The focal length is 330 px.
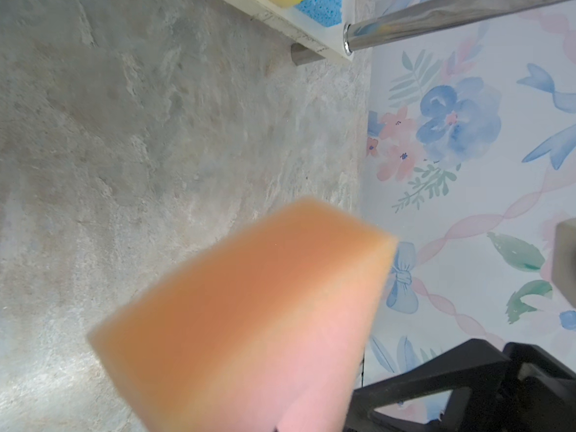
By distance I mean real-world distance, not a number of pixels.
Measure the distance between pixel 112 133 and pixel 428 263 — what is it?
2.226ft

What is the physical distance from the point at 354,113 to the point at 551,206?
0.36m

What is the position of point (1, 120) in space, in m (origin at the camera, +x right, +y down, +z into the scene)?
(-0.151, -0.048, 0.152)

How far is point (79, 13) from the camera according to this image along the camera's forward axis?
0.19m

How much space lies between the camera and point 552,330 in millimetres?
642

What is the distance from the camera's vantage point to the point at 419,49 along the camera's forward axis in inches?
29.57

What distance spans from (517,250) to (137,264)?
0.68m

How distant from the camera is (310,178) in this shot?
490 mm

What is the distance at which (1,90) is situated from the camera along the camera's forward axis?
0.15m

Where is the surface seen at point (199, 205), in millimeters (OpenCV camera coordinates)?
(-81, -8, 289)

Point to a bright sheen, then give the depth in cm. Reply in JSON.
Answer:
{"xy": [31, 378], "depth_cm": 16.5}

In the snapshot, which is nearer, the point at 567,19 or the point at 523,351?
the point at 523,351

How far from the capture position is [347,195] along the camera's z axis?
63.3 centimetres

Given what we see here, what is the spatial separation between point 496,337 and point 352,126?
0.46 m

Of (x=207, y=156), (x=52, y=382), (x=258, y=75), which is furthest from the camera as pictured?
(x=258, y=75)

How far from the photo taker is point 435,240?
28.81 inches

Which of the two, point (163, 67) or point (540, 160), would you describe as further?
point (540, 160)

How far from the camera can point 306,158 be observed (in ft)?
1.57
